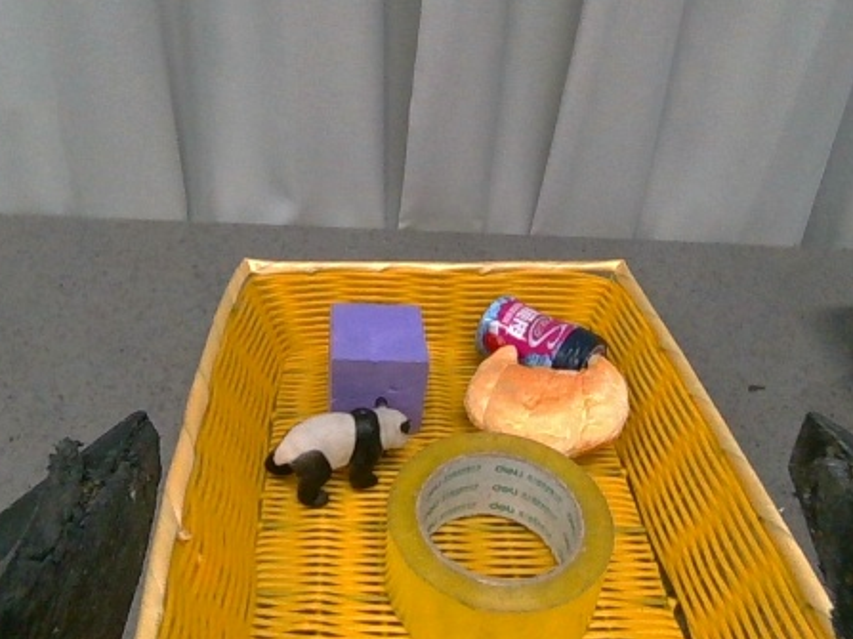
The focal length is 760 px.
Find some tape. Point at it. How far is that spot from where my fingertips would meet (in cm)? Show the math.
Where the fingertips would meet: pixel (476, 437), depth ≈ 10.2 cm
Tape: pixel (502, 626), depth ≈ 33.7 cm
Forward = object depth − fingertip depth = 33.7 − 10.2 = 23.5 cm
Right of the fingertips ≈ 3.6 cm
Down from the fingertips ≈ 12.7 cm
Distance = √(forward² + right² + down²) = √(23.5² + 3.6² + 12.7²) = 27.0 cm
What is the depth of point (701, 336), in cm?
60.7
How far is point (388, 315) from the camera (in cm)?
48.7
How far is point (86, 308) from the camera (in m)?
0.602
